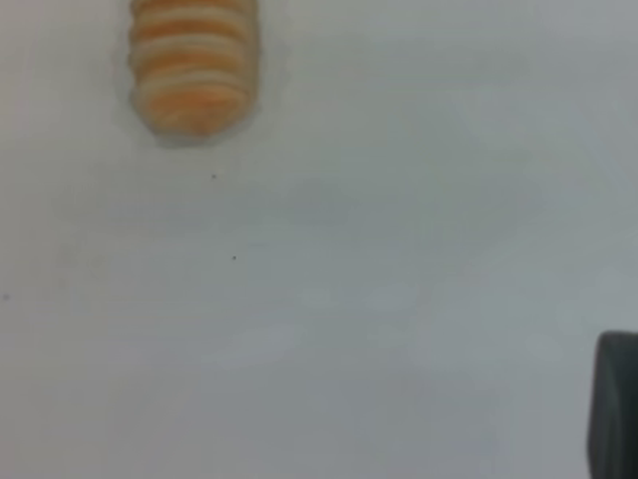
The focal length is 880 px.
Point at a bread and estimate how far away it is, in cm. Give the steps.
Pixel: (194, 12)
Endpoints: (131, 13), (258, 13)
Span in the image = 258 - 131 = 127 px
Real span ≈ 6.4 cm
Depth = focal length × real span / span in the image = 880 × 6.4 / 127 = 44.3 cm
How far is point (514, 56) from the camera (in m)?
0.494
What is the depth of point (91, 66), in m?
0.474
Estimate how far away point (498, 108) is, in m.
0.479
